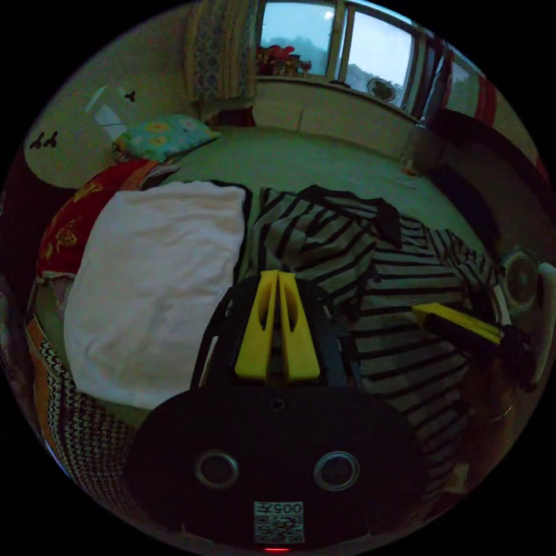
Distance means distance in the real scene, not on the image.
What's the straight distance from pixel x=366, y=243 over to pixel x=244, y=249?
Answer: 34.0 cm
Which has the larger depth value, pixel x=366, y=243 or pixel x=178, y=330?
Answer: pixel x=366, y=243
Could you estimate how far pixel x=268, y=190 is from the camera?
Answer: 52.3 cm
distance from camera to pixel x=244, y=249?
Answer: 38.9 cm
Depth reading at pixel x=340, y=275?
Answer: 39.5 cm
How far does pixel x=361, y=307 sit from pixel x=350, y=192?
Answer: 49.2 cm
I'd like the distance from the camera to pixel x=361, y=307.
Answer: 36.6 cm
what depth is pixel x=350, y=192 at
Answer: 57.8 cm
